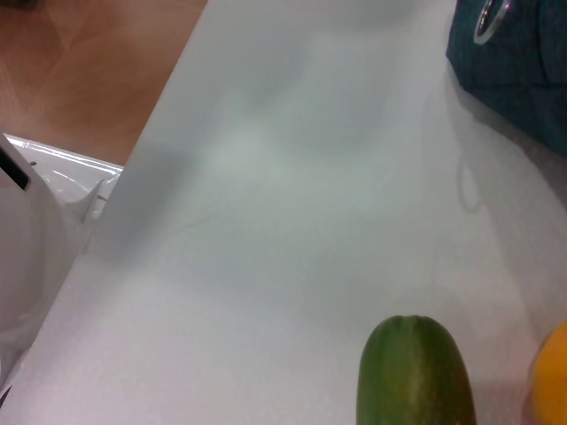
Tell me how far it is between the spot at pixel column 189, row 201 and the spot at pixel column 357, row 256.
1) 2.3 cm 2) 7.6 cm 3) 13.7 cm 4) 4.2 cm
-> 2
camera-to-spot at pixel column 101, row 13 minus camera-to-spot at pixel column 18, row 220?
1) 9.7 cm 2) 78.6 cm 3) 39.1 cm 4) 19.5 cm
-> 2
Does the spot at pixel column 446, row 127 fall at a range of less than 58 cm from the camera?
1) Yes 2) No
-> 1
